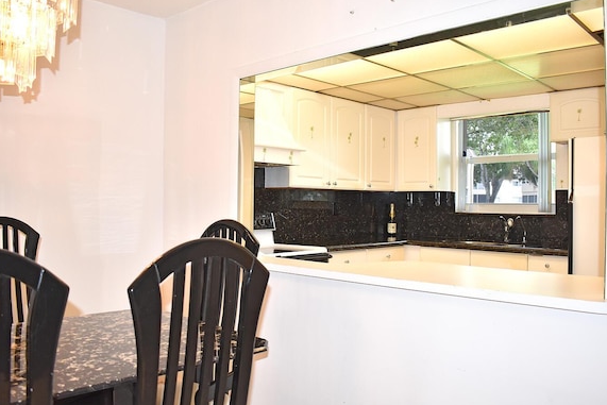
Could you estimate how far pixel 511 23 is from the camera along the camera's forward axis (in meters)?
2.14

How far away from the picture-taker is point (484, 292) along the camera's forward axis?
6.61 ft

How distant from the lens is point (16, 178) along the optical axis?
3125 millimetres

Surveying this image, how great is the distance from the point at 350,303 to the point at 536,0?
4.97 feet

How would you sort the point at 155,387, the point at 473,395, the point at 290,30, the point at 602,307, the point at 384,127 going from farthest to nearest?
the point at 384,127 → the point at 290,30 → the point at 473,395 → the point at 602,307 → the point at 155,387

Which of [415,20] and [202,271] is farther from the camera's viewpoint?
[415,20]

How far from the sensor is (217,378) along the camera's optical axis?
54.9 inches

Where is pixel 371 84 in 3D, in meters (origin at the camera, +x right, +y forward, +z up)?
(0.54, 4.22, 0.94)

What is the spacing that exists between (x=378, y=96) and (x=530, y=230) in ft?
6.10

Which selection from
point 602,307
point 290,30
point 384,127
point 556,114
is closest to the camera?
point 602,307

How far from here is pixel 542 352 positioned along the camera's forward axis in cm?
194

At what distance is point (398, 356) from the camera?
2361mm

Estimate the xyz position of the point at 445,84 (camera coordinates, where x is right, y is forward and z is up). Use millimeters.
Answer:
(1140, 4235, 945)

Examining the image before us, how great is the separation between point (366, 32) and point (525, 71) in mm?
1787

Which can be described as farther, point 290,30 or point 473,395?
point 290,30

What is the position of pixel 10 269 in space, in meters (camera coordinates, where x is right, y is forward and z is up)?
(-0.57, 1.04, -0.13)

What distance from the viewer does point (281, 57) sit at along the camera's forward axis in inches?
115

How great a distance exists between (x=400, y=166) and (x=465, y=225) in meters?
0.88

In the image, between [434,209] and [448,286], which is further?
[434,209]

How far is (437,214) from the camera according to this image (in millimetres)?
5502

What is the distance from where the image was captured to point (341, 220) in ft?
17.6

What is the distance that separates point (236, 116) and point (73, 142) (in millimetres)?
1064

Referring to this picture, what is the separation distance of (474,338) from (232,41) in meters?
2.22
